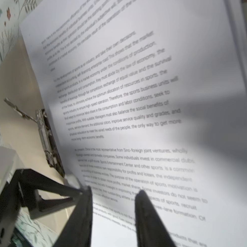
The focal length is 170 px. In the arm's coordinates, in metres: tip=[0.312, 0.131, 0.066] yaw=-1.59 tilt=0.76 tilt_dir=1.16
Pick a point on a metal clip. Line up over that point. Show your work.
Metal clip: at (47, 136)
Spot straight below the gripper: (158, 160)
Gap right in the picture ~ -0.171 m
Gap up in the picture ~ -0.023 m, after correcting for the viewing angle (in raw pixels, the point is above the landing spot)
Picture right, in the arm's axes = (cos(yaw), sin(yaw)) = (cos(-1.59), sin(-1.59)) = (-0.019, -1.000)
Picture up, in the arm's axes = (-sin(yaw), cos(yaw)) = (1.000, -0.019)
Move = gap right * picture right + gap up * picture up = -0.171 * (-0.019, -1.000) + (-0.023) * (1.000, -0.019) = (-0.020, 0.171) m
New position = tip + move = (0.312, 0.131) + (-0.020, 0.171) = (0.292, 0.302) m
Length of the move = sqrt((-0.020)**2 + 0.171**2) = 0.172 m
Lined up already (within 0.02 m)? 0.172 >= 0.02, so no
